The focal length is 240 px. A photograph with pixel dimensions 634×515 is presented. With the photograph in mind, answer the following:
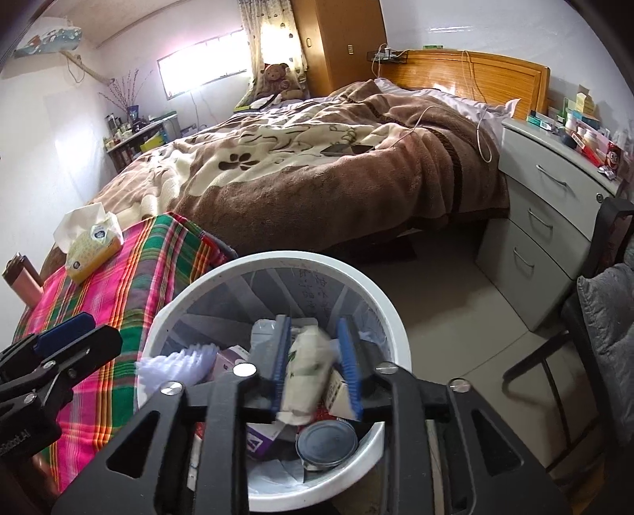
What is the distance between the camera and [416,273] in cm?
84.0

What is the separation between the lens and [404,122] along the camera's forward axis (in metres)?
0.768

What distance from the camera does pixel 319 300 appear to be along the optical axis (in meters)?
0.275

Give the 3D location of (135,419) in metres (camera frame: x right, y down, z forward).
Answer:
(-0.054, 0.048, 0.049)

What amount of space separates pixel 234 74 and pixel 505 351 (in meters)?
2.938

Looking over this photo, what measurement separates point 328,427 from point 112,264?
0.406 m

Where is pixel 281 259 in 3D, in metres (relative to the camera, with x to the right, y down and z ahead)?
(-0.030, -0.004, 0.254)

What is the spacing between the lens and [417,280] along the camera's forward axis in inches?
32.21

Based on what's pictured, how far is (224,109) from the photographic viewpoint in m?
2.089

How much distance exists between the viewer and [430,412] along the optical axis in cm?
6.3

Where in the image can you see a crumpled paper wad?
[303,372]

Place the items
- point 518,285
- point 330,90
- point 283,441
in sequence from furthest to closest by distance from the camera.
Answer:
point 330,90 → point 518,285 → point 283,441

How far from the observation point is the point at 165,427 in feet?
0.159

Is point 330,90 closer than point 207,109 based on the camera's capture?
Yes

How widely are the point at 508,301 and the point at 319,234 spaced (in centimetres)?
73.0

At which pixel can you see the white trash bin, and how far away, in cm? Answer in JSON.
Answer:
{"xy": [392, 317], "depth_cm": 17.9}

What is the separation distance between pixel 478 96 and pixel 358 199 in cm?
97.0

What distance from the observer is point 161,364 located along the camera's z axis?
16.9 centimetres

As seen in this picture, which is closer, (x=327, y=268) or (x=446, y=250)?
(x=327, y=268)
